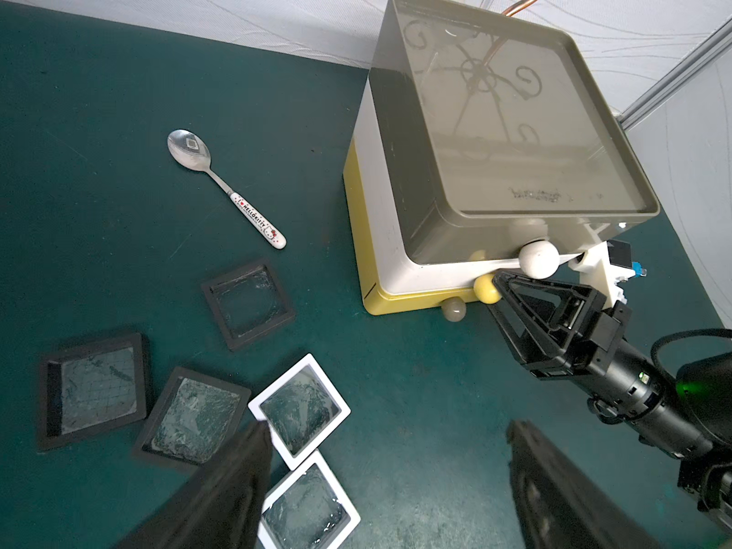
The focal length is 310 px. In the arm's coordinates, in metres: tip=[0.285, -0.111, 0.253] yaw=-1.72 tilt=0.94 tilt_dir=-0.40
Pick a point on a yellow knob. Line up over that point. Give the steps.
Yellow knob: at (483, 287)
Where the gripper would land: (313, 425)
Offset right in the picture ≈ 0.136 m
Offset up in the picture ≈ 0.111 m
Picture right, in the arm's axes = (cos(yaw), sin(yaw)) = (cos(-1.72), sin(-1.72)) = (-0.149, -0.989)
Picture up, in the arm's axes = (-sin(yaw), cos(yaw)) = (0.989, -0.149)
Move = offset right * picture right + offset up * picture up = 0.136 * (-0.149, -0.989) + 0.111 * (0.989, -0.149) = (0.090, -0.151) m
Goal = tip + move = (0.285, -0.111) + (0.090, -0.151) = (0.375, -0.262) m
Distance to move = sqrt(0.090^2 + (-0.151)^2) = 0.176 m
Already lined up (within 0.02 m)? 0.176 >= 0.02, so no
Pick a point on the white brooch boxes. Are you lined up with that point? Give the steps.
White brooch boxes: at (301, 411)
Where the gripper would land: (313, 425)
Offset right in the picture ≈ -0.014 m
Offset up in the picture ≈ 0.012 m
Picture right, in the arm's axes = (cos(yaw), sin(yaw)) = (cos(-1.72), sin(-1.72)) = (-0.149, -0.989)
Picture up, in the arm's axes = (-sin(yaw), cos(yaw)) = (0.989, -0.149)
Move = offset right * picture right + offset up * picture up = -0.014 * (-0.149, -0.989) + 0.012 * (0.989, -0.149) = (0.014, 0.012) m
Goal = tip + move = (0.285, -0.111) + (0.014, 0.012) = (0.299, -0.099) m
Distance to move = sqrt(0.014^2 + 0.012^2) = 0.018 m
Lined up (within 0.02 m)? 0.018 < 0.02, so yes
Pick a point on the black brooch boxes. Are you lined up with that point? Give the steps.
Black brooch boxes: at (92, 390)
Where the gripper would land: (313, 425)
Offset right in the picture ≈ -0.187 m
Offset up in the picture ≈ 0.027 m
Picture right, in the arm's axes = (cos(yaw), sin(yaw)) = (cos(-1.72), sin(-1.72)) = (-0.149, -0.989)
Picture up, in the arm's axes = (-sin(yaw), cos(yaw)) = (0.989, -0.149)
Move = offset right * picture right + offset up * picture up = -0.187 * (-0.149, -0.989) + 0.027 * (0.989, -0.149) = (0.055, 0.181) m
Goal = tip + move = (0.285, -0.111) + (0.055, 0.181) = (0.340, 0.070) m
Distance to move = sqrt(0.055^2 + 0.181^2) = 0.189 m
Lined up (within 0.02 m)? 0.189 >= 0.02, so no
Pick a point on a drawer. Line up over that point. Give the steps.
Drawer: at (503, 120)
Where the gripper would land: (313, 425)
Offset right in the picture ≈ 0.097 m
Offset up in the picture ≈ 0.194 m
Picture right, in the arm's axes = (cos(yaw), sin(yaw)) = (cos(-1.72), sin(-1.72)) = (-0.149, -0.989)
Picture up, in the arm's axes = (-sin(yaw), cos(yaw)) = (0.989, -0.149)
Move = offset right * picture right + offset up * picture up = 0.097 * (-0.149, -0.989) + 0.194 * (0.989, -0.149) = (0.177, -0.125) m
Goal = tip + move = (0.285, -0.111) + (0.177, -0.125) = (0.462, -0.236) m
Distance to move = sqrt(0.177^2 + (-0.125)^2) = 0.217 m
Already lined up (within 0.02 m)? 0.217 >= 0.02, so no
